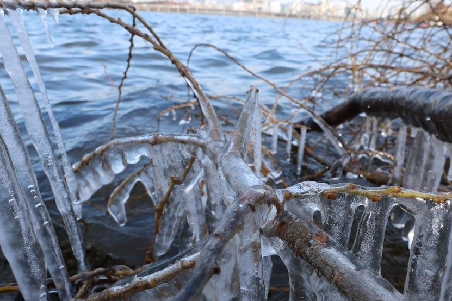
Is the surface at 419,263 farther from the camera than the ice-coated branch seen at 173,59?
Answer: no
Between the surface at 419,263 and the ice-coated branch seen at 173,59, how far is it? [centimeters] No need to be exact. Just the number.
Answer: 41
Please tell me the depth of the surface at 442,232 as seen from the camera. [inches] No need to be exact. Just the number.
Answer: 17
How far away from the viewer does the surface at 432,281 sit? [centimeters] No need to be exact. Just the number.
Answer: 46
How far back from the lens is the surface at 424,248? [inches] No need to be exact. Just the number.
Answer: 17
